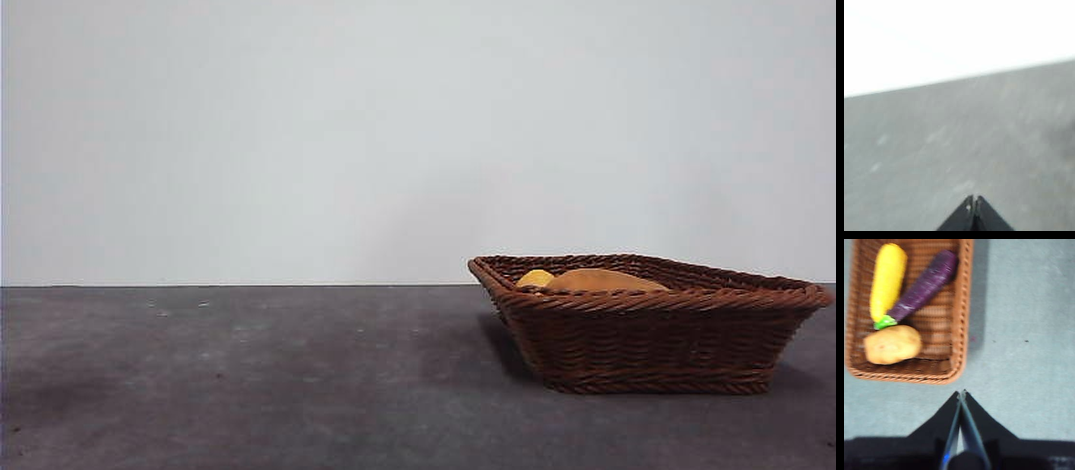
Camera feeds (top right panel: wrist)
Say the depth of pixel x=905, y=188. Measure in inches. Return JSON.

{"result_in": 19.1}

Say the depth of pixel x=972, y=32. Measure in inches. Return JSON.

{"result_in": 29.5}

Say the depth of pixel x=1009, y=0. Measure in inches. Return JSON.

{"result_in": 29.1}

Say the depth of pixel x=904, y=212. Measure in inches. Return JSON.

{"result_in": 17.5}

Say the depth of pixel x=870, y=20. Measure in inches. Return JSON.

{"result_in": 26.8}

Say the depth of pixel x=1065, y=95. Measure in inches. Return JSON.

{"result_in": 27.7}

